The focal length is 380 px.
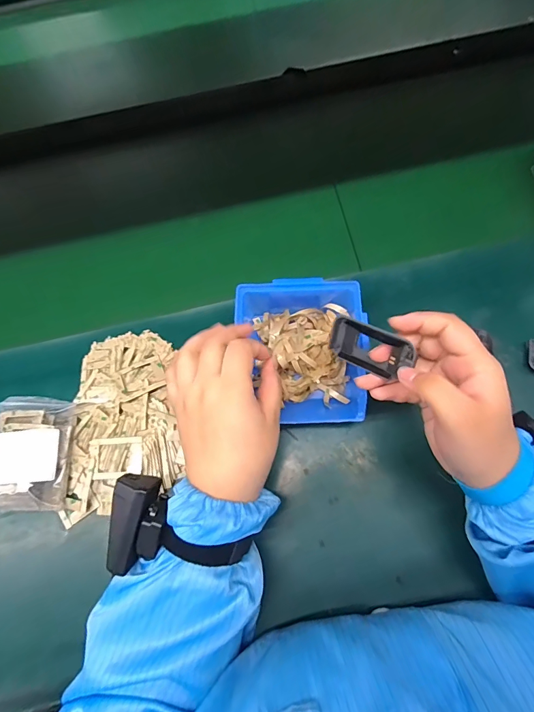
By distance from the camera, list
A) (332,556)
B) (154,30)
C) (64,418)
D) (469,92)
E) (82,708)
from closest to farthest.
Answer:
(82,708), (332,556), (64,418), (469,92), (154,30)

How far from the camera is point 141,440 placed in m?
0.392

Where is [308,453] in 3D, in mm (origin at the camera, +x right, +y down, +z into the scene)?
(43, 101, 385)

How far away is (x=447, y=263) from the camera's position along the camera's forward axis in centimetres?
41.8

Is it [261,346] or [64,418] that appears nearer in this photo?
[261,346]

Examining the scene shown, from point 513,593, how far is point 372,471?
150mm

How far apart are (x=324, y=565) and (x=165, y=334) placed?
0.295 m

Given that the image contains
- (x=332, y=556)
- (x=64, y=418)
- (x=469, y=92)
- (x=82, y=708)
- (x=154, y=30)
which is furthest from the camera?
(x=154, y=30)

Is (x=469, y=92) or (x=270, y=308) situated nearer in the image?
(x=270, y=308)

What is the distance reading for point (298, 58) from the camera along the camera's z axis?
686 millimetres

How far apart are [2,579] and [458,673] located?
402 millimetres

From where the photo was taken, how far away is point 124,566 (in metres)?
0.296

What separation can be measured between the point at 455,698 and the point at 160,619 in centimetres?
20.0

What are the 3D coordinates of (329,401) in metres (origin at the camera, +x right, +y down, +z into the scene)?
(0.066, 0.048, 0.389)

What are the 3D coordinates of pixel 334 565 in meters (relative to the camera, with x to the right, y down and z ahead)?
(0.065, 0.199, 0.351)

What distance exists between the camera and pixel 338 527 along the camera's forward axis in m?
0.361

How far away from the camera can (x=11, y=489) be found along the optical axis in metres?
0.380

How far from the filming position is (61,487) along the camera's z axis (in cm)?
39.0

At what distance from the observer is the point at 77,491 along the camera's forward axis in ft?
1.293

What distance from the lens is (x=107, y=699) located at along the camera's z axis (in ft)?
0.879

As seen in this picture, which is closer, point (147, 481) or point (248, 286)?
point (147, 481)

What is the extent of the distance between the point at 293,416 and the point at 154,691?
9.24 inches

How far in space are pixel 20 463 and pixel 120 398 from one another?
10.8 centimetres
